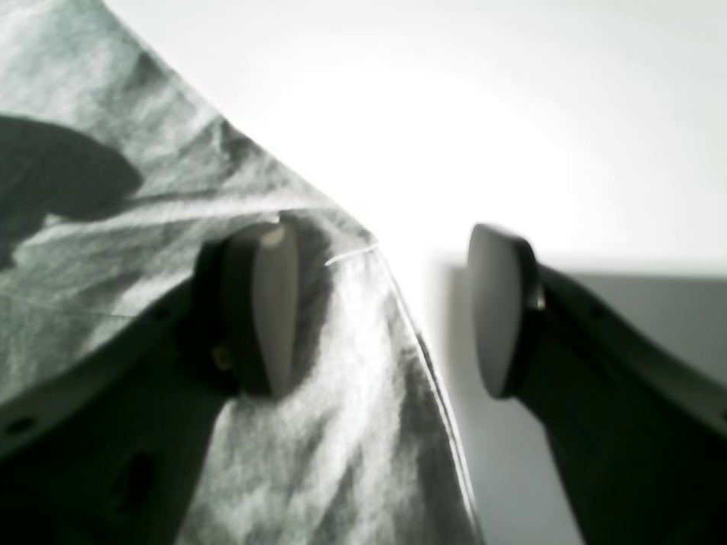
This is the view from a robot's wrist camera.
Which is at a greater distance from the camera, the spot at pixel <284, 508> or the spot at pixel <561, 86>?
The spot at pixel <561, 86>.
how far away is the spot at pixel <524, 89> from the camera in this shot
17.7 centimeters.
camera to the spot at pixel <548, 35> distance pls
18.2 centimeters.
